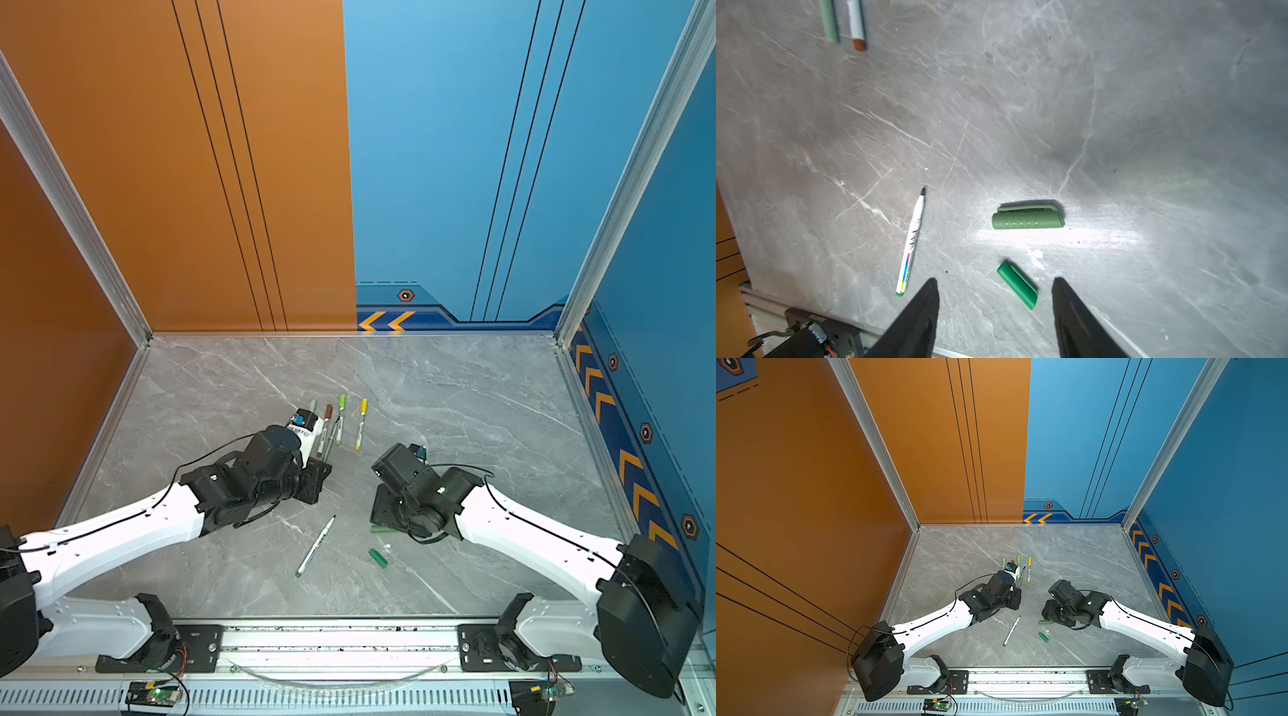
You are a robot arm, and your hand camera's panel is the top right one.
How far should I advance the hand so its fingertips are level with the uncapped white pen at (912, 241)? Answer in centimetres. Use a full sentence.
The uncapped white pen at (912, 241) lies ahead of the gripper tips, along the gripper axis, by 10 cm.

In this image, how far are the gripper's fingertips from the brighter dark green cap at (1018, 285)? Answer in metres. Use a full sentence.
Measured from the fingertips, the brighter dark green cap at (1018, 285) is 0.09 m away.

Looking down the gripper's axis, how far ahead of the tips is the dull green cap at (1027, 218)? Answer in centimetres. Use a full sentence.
Ignoring sideways offset, the dull green cap at (1027, 218) is ahead of the fingertips along the tool axis by 7 cm.

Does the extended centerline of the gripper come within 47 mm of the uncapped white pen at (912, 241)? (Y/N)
N.

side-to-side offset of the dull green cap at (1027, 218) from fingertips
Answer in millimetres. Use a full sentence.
The arm's lateral step to align the jaws with the dull green cap at (1027, 218) is 24 mm right.

